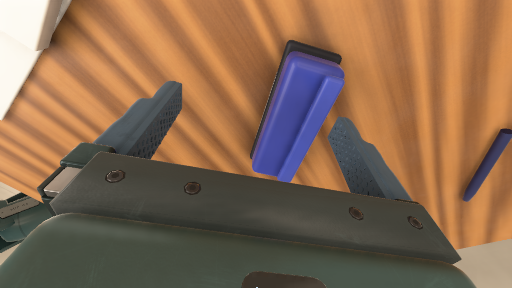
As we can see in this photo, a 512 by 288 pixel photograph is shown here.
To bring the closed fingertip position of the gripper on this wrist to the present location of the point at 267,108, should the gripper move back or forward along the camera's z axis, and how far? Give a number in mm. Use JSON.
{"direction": "forward", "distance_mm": 79}

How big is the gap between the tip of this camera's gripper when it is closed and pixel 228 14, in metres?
0.103

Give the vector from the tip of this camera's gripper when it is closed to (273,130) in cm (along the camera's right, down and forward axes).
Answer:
(1.4, 0.9, 6.0)

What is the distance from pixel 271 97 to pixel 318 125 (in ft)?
0.193

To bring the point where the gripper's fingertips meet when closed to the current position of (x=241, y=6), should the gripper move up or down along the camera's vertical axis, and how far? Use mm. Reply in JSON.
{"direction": "up", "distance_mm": 97}

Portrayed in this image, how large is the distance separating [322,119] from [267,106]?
64mm

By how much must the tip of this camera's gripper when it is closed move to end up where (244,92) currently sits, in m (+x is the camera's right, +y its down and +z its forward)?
(-0.016, -0.034, 0.080)

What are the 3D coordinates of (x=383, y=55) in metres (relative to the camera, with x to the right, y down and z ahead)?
(0.124, -0.086, 0.204)

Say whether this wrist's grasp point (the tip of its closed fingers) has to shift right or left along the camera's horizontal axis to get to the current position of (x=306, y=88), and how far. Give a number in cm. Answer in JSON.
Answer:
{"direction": "right", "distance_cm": 4.1}

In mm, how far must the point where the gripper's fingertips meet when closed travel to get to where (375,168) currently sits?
81

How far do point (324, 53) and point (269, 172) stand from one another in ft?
0.451

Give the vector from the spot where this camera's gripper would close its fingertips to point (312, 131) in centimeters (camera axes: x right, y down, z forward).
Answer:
(5.1, 1.1, 5.0)

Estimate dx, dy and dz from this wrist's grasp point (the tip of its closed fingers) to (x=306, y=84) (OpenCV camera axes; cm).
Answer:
(4.0, -2.8, 3.0)

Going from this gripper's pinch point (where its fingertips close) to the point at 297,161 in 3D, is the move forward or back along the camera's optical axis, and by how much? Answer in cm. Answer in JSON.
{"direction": "forward", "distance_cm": 7.4}

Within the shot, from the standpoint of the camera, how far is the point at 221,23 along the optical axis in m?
0.191

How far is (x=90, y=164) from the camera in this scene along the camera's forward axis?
0.058 m

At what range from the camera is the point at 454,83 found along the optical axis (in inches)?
8.63

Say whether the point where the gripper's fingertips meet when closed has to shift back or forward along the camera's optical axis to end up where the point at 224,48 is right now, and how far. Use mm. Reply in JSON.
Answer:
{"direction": "forward", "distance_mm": 53}

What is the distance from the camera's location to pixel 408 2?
17.8 centimetres

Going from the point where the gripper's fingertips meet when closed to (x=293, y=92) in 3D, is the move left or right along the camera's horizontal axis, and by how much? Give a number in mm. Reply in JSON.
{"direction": "right", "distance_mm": 30}
